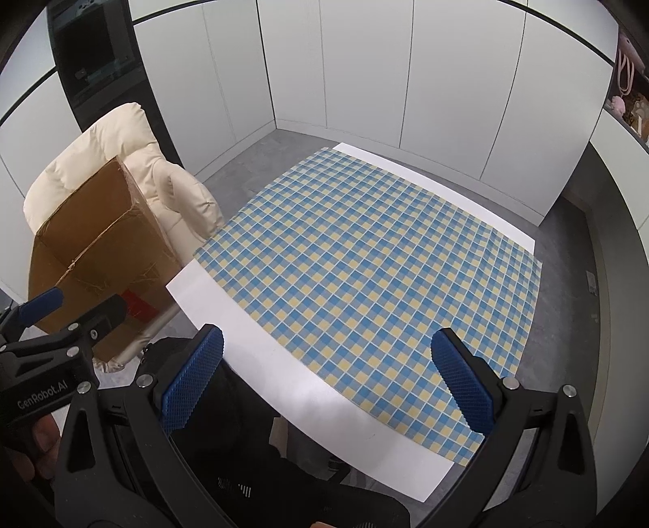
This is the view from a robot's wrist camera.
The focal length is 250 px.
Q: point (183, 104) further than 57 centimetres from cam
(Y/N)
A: Y
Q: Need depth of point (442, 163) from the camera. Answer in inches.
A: 45.1 inches
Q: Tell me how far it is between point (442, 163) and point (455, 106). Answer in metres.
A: 0.333 metres
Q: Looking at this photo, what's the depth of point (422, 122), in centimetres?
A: 104.0 centimetres
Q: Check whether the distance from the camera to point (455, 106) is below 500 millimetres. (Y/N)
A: N
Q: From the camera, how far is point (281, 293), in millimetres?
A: 379 millimetres
